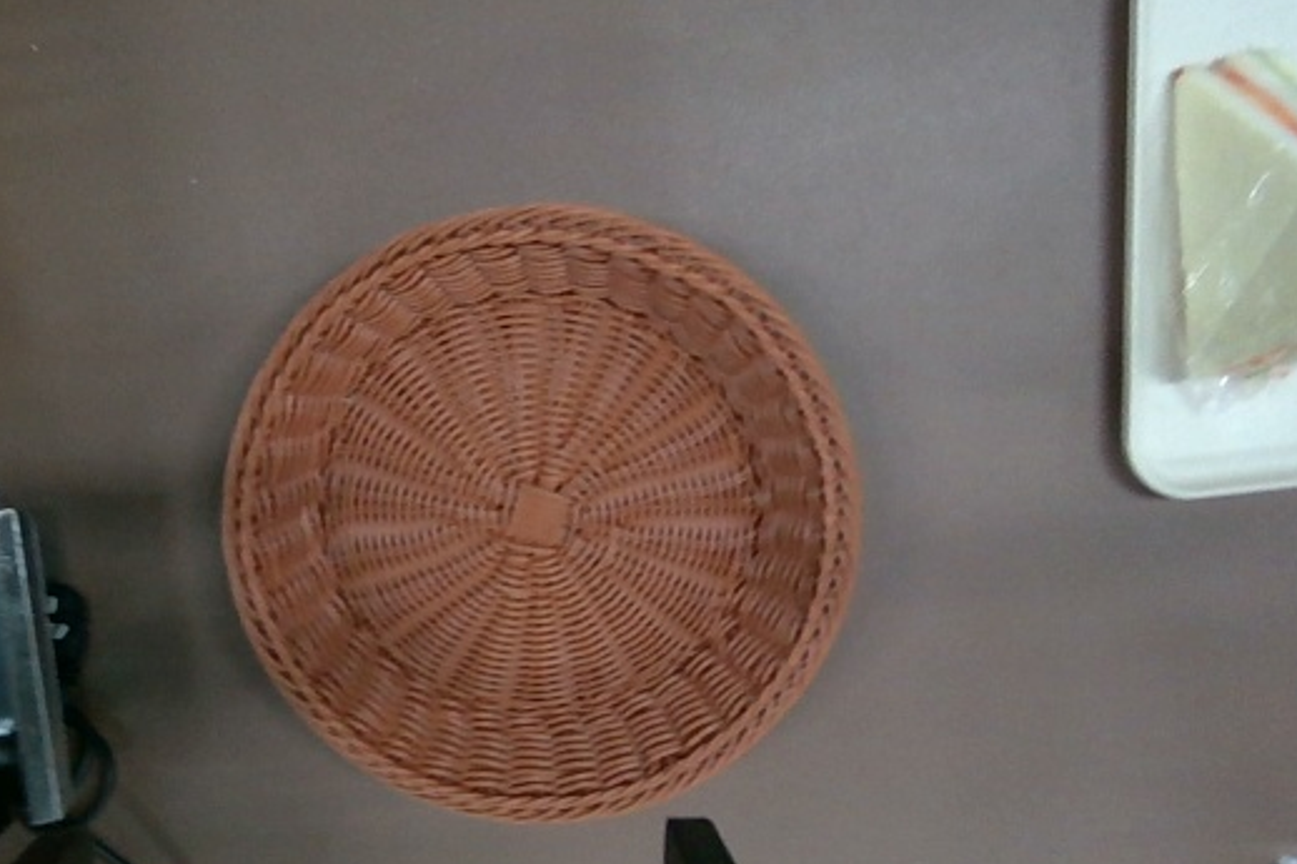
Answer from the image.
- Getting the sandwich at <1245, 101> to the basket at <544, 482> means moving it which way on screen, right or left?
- Left.
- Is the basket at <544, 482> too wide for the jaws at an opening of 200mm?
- Yep.
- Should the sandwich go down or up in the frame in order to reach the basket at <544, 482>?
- Down.
